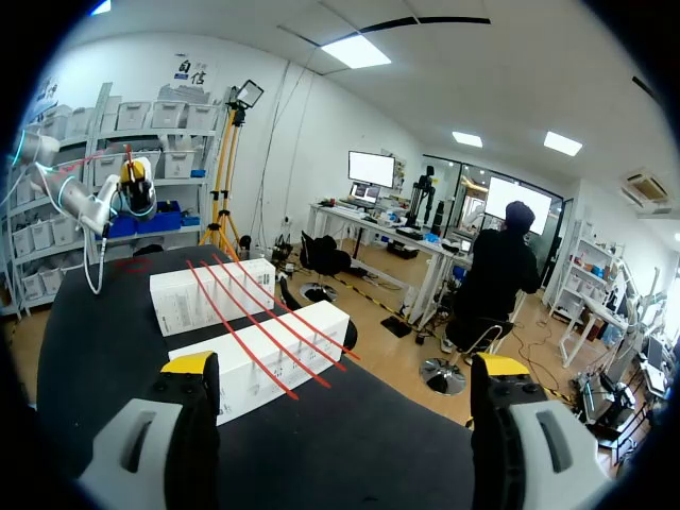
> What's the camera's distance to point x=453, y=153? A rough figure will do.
I'd say 497 centimeters.
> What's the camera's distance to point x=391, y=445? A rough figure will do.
I'd say 24 centimeters.
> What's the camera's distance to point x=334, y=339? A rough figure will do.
I'd say 35 centimeters.
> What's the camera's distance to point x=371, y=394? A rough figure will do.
I'd say 34 centimeters.
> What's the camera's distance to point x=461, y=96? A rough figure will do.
I'd say 205 centimeters.
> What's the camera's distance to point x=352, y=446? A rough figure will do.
I'd say 23 centimeters.
